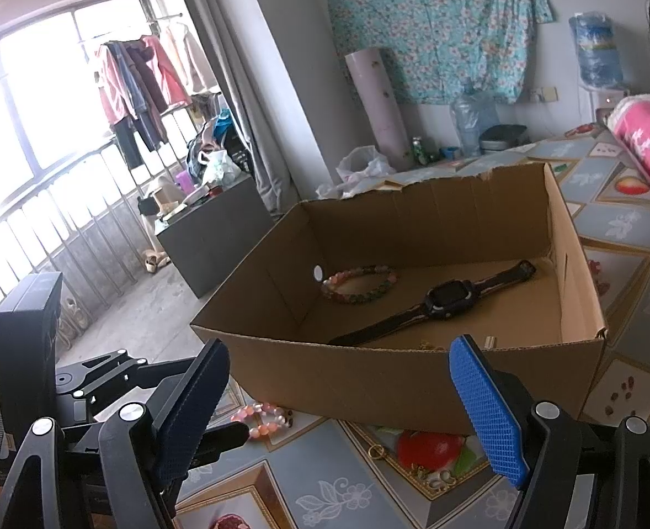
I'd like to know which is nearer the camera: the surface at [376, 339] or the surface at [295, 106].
the surface at [376, 339]

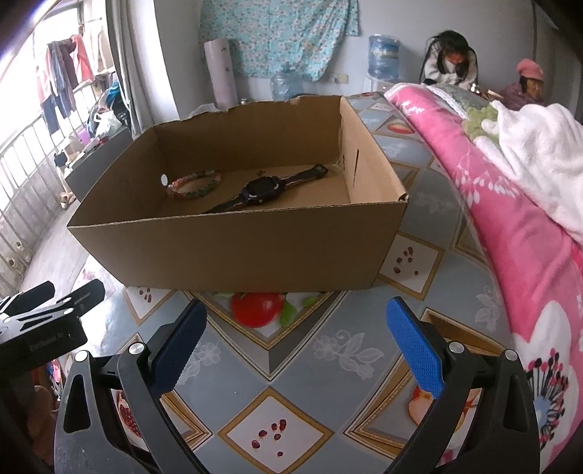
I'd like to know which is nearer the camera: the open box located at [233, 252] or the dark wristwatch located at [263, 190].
the open box

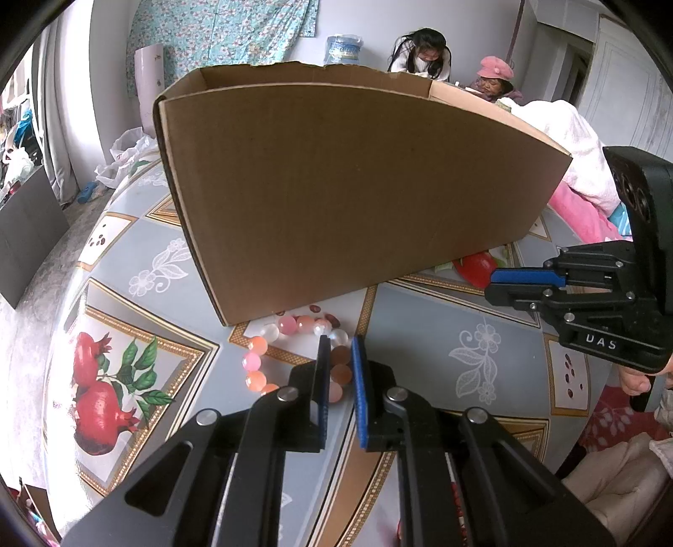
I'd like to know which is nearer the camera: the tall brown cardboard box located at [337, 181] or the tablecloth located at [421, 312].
the tall brown cardboard box

